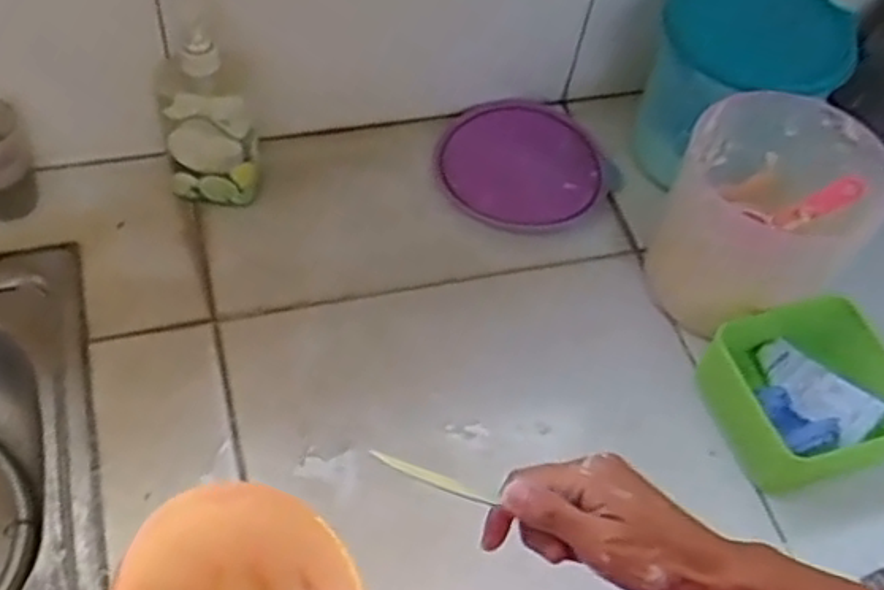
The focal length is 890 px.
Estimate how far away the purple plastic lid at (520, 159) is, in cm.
87.6
